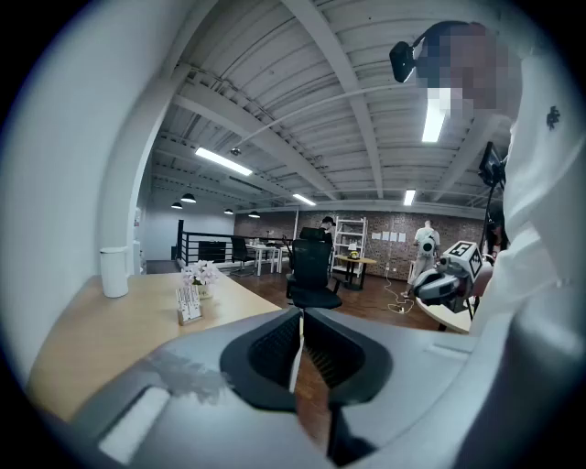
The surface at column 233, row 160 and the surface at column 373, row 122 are 2.51 m apart.
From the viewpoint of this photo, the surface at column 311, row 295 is 1.40 m away.
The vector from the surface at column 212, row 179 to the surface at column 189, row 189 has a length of 1.13 m.
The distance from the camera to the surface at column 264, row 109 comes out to 1.65 m.
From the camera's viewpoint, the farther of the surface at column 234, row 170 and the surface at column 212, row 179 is the surface at column 212, row 179.
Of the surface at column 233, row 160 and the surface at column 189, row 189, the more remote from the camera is the surface at column 189, row 189.
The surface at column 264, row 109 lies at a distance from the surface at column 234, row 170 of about 2.30 m.
